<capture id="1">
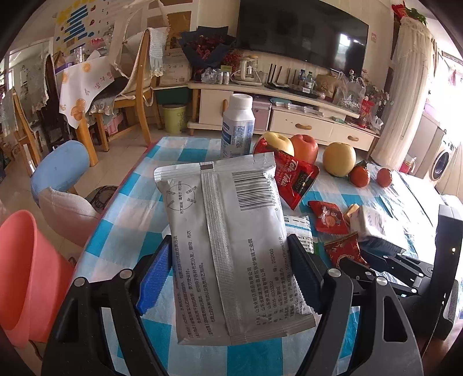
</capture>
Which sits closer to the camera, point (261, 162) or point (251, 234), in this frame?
point (251, 234)
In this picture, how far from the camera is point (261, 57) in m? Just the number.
1.19
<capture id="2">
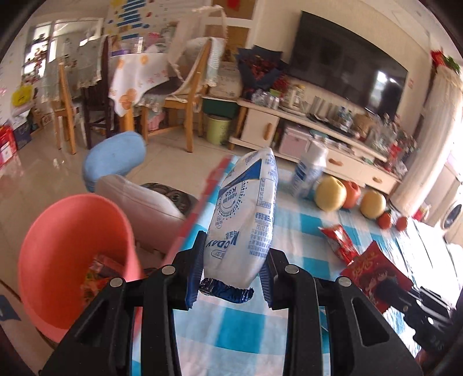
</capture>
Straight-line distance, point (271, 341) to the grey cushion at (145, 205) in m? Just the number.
0.29
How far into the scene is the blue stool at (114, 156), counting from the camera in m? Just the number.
0.44
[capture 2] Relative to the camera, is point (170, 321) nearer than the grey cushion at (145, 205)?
Yes
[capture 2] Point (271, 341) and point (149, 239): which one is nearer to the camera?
point (271, 341)
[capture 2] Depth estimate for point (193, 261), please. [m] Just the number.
0.08
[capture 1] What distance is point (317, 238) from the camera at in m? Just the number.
0.23
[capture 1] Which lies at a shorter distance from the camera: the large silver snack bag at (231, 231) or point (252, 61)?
large silver snack bag at (231, 231)
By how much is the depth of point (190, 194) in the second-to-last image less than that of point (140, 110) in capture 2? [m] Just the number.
1.07
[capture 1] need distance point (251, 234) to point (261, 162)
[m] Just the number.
0.06
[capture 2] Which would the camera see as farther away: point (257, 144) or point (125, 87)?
point (257, 144)
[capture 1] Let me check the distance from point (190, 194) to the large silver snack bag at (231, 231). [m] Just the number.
0.04
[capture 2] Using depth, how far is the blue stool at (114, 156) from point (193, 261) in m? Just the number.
0.50
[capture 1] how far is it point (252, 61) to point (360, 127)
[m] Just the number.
1.10
